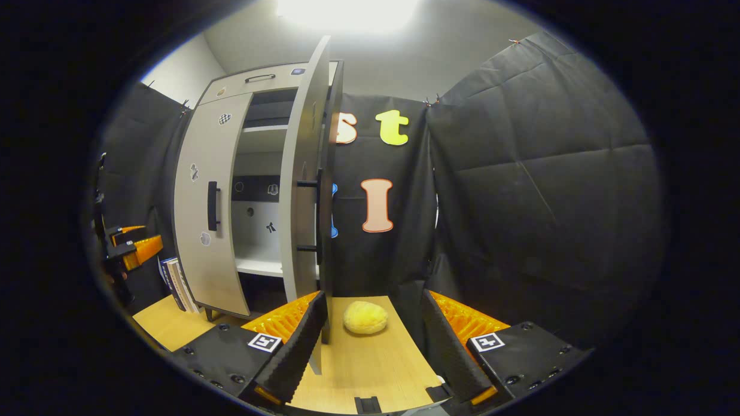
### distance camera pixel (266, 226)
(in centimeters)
51.3 centimeters

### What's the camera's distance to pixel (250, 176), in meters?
0.501 meters

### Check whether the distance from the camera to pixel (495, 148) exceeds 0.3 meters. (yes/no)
yes

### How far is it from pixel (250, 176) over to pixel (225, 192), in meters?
0.233 meters

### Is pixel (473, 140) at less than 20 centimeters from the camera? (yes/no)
no

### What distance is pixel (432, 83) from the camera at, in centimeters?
88.8 centimeters

